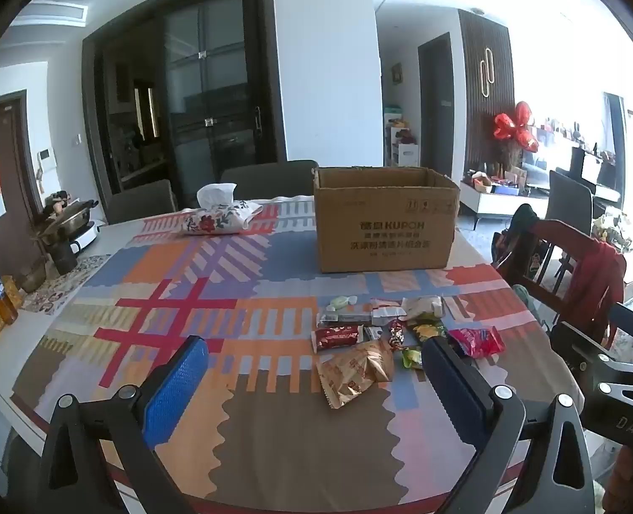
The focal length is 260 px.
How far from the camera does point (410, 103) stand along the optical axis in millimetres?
3260

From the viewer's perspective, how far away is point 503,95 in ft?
5.731

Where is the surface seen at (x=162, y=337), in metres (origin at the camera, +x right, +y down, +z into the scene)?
(-0.230, 0.119, 0.324)

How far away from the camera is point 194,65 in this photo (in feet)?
3.987

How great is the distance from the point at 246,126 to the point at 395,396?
1.675 meters

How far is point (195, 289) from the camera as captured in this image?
1.393ft

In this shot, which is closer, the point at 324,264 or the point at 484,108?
the point at 324,264

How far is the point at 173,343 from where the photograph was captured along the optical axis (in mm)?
315

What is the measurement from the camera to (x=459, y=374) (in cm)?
7.1

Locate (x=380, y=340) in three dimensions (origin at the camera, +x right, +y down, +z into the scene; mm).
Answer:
(73, 95, 277)

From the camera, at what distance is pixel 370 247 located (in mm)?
410

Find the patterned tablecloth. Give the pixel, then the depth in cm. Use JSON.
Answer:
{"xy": [251, 441], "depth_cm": 20.1}

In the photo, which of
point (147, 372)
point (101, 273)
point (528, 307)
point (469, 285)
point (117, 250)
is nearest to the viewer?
point (147, 372)

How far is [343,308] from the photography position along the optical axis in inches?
14.40

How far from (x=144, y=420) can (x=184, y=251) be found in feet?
1.884

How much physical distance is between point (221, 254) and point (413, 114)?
3.866 m

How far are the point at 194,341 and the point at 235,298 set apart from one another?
0.314 meters

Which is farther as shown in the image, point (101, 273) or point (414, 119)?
point (414, 119)
